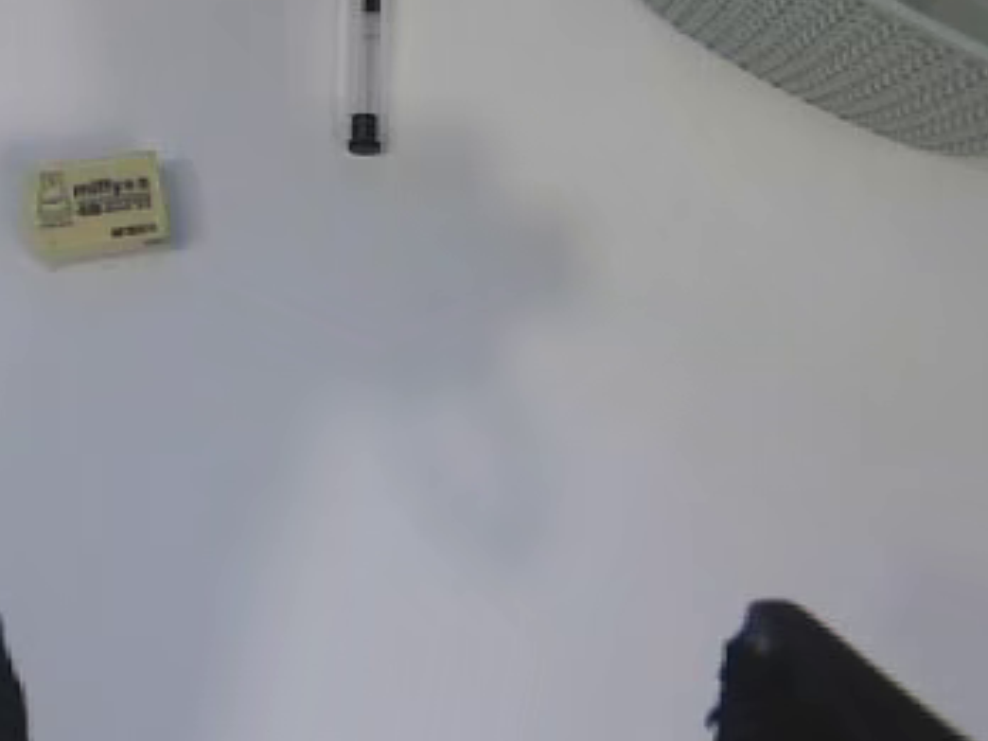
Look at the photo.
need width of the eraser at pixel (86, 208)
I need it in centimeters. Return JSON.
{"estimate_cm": 2.3}
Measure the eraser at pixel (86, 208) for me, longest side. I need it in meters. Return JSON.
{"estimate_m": 0.032}
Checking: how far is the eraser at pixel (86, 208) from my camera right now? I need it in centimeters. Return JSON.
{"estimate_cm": 32.9}
